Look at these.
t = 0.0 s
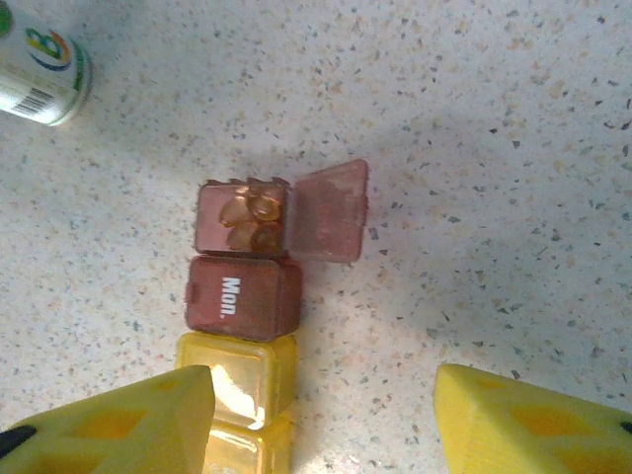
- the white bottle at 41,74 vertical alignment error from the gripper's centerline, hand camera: 0.062 m up
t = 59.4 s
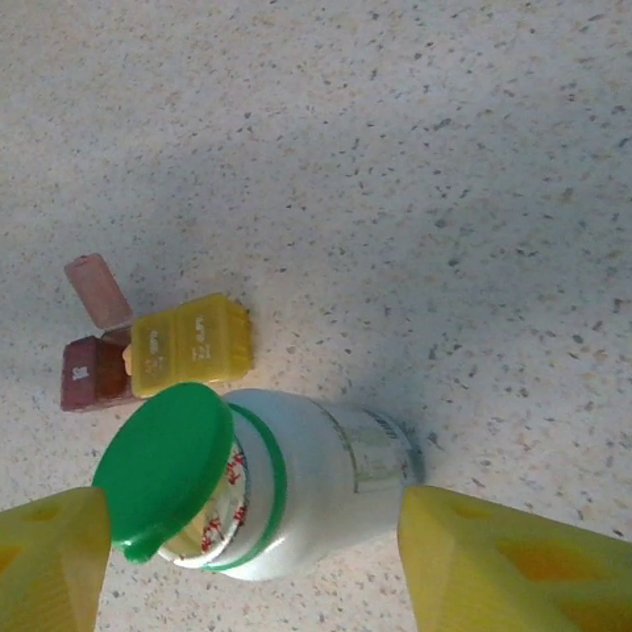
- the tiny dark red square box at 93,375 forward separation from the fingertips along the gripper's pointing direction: 0.163 m
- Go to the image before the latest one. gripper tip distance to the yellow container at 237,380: 0.050 m
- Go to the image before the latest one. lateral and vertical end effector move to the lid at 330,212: 0.002 m to the right, 0.031 m up
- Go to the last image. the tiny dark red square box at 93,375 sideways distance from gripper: 0.083 m to the left
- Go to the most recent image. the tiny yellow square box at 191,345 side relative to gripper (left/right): left
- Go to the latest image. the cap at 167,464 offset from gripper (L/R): 0.018 m to the left
